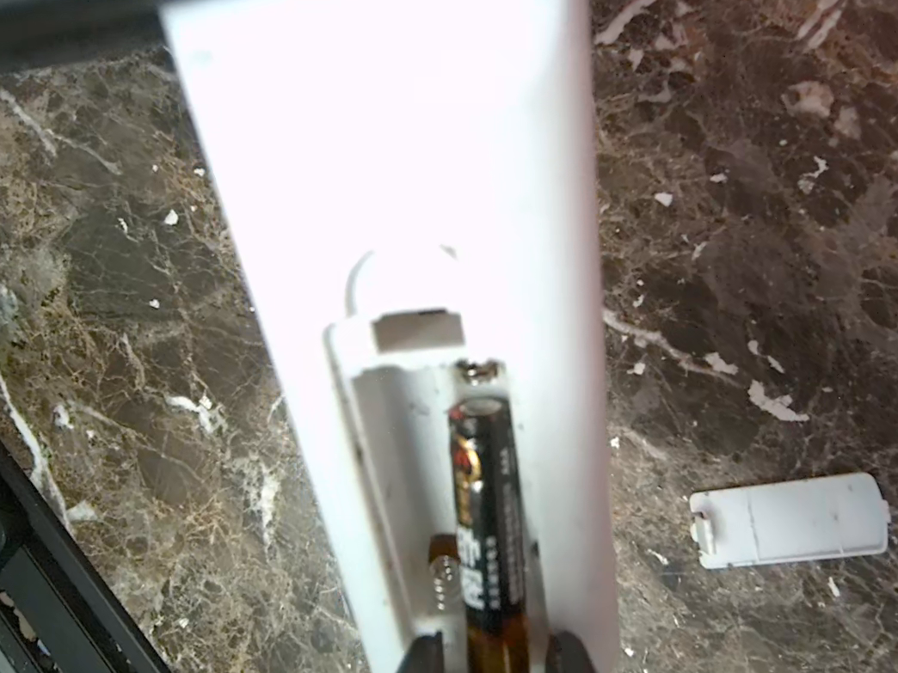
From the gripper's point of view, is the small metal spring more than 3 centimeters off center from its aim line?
nope
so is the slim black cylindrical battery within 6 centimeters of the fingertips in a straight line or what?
yep
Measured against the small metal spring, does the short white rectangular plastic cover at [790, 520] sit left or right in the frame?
right
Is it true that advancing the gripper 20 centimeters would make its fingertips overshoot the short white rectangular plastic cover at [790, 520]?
yep
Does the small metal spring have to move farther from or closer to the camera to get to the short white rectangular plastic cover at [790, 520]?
farther
